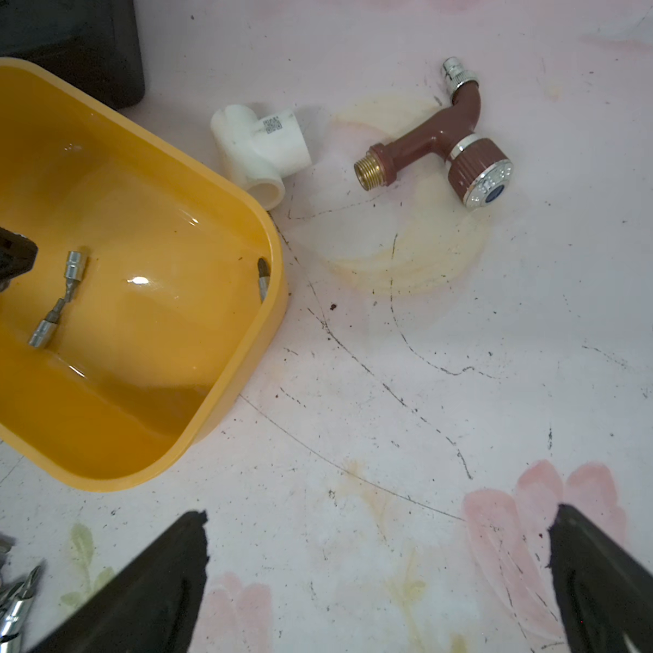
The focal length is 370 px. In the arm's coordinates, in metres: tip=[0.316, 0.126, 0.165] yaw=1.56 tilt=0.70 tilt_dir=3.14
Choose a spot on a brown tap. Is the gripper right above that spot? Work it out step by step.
Brown tap: at (479, 164)
Spot straight below the gripper: (377, 459)
Gap right in the picture ≈ 0.064 m
Gap up in the picture ≈ 0.173 m
Picture right, in the arm's axes = (cos(yaw), sin(yaw)) = (cos(1.56), sin(1.56)) = (0.011, 1.000)
Picture up, in the arm's axes = (-sin(yaw), cos(yaw)) = (-1.000, 0.011)
Move = gap right × picture right + gap up × picture up = 0.064 × (0.011, 1.000) + 0.173 × (-1.000, 0.011) = (-0.172, 0.066) m
Goal = tip + move = (0.316, 0.126) + (-0.172, 0.066) = (0.144, 0.192) m
Length of the move = √((-0.172)² + 0.066²) = 0.184 m
Lined up (within 0.02 m)? 0.184 ≥ 0.02, so no
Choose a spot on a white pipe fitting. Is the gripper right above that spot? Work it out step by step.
White pipe fitting: at (262, 146)
Spot straight below the gripper: (377, 459)
Gap right in the picture ≈ -0.078 m
Gap up in the picture ≈ 0.185 m
Picture right, in the arm's axes = (cos(yaw), sin(yaw)) = (cos(1.56), sin(1.56)) = (0.011, 1.000)
Picture up, in the arm's axes = (-sin(yaw), cos(yaw)) = (-1.000, 0.011)
Move = gap right × picture right + gap up × picture up = -0.078 × (0.011, 1.000) + 0.185 × (-1.000, 0.011) = (-0.186, -0.076) m
Goal = tip + move = (0.316, 0.126) + (-0.186, -0.076) = (0.130, 0.050) m
Length of the move = √((-0.186)² + (-0.076)²) = 0.201 m
Lined up (within 0.02 m)? 0.201 ≥ 0.02, so no
